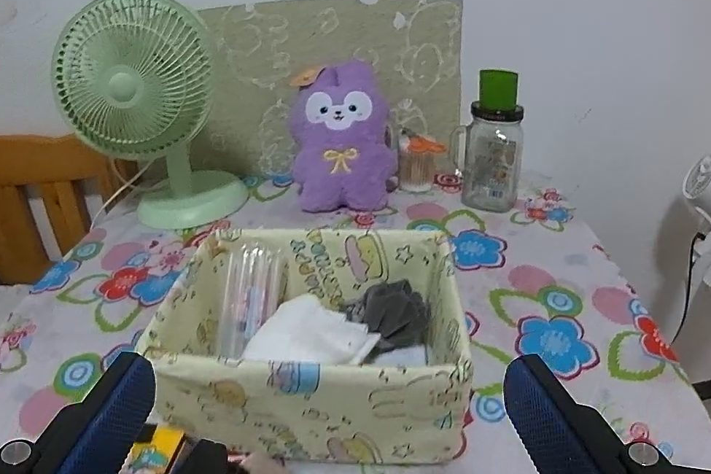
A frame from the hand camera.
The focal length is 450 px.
If this image were a map with north pointing up, which of the purple plush toy or the green desk fan would lie further north?
=> The green desk fan
Tap the purple plush toy on its side farthest from the green lid. Does it scoot left or right as the camera sees it?
=> Right
After mirroring the image left-to-right, would the purple plush toy sit to the right or left of the green lid?
=> Right
Which direction, right or left, would you tug the green desk fan to get it farther from the middle of the image?
=> Left
Starting a slow upward pan at the bottom of the picture, which would a viewer see before the other: the green desk fan or the purple plush toy?
=> The purple plush toy
